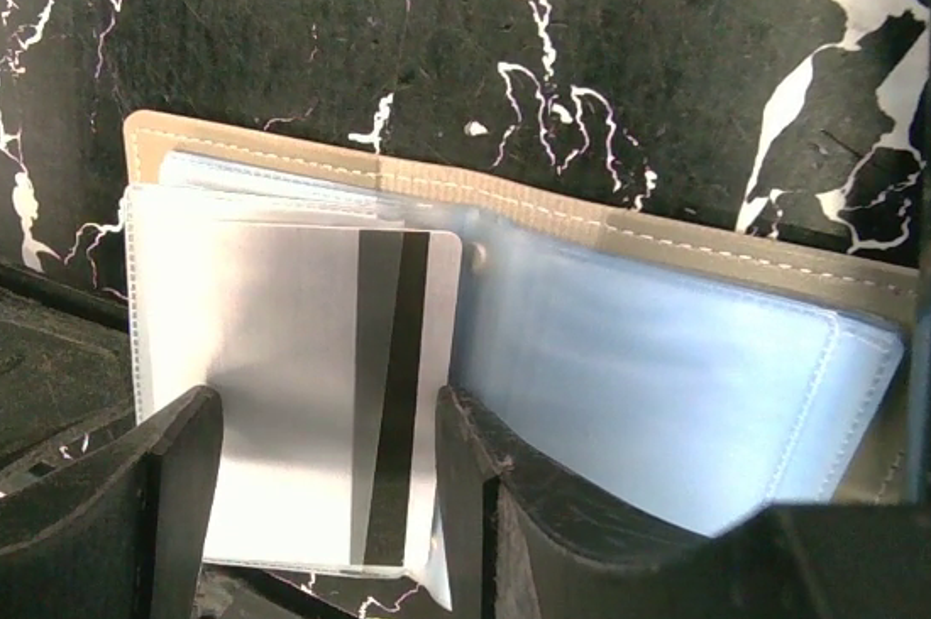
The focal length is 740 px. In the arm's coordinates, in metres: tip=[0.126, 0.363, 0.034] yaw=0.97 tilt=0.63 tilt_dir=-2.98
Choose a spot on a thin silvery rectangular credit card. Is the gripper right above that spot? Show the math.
Thin silvery rectangular credit card: pixel (293, 313)
Going straight down, the gripper lands at: (352, 374)
Error right in the picture ≈ -0.013 m
Error up in the picture ≈ 0.013 m
Picture right, in the arm's axes = (cos(yaw), sin(yaw)) = (cos(0.97), sin(0.97)) = (0.565, 0.825)
Picture up, in the arm's axes = (-sin(yaw), cos(yaw)) = (-0.825, 0.565)
Move = error right * picture right + error up * picture up = -0.013 * (0.565, 0.825) + 0.013 * (-0.825, 0.565) = (-0.018, -0.003) m
Goal = tip + move = (0.126, 0.363) + (-0.018, -0.003) = (0.108, 0.360) m
Distance to move = sqrt((-0.018)^2 + (-0.003)^2) = 0.018 m
Lined up (within 0.02 m)? 0.018 < 0.02, so yes
